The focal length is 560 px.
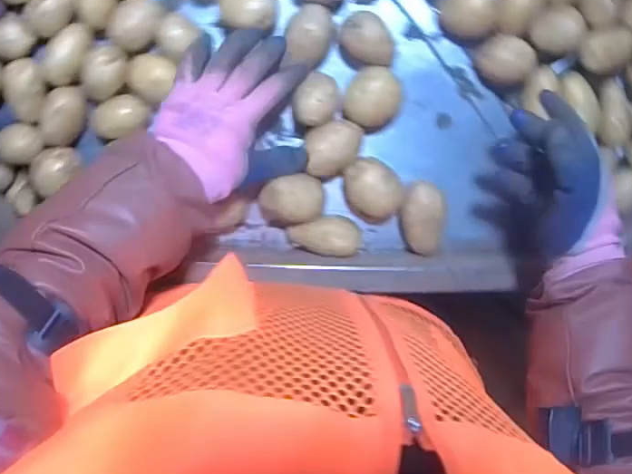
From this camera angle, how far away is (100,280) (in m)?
0.352

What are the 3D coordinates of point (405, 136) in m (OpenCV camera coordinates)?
(0.090, -0.098, 0.547)

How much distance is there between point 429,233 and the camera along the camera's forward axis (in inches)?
21.29

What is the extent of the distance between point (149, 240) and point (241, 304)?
3.58 inches

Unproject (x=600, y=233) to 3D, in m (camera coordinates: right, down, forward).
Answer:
(0.223, 0.004, 0.397)

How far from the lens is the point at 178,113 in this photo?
0.452 metres

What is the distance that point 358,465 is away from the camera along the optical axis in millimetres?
217

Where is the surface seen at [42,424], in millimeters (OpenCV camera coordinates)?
(-146, 108, 268)

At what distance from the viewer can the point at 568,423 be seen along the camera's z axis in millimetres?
359

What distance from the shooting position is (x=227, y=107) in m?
0.463

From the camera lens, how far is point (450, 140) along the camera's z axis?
21.76 inches

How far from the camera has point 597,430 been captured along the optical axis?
362 millimetres

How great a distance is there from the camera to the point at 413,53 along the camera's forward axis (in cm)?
52.5
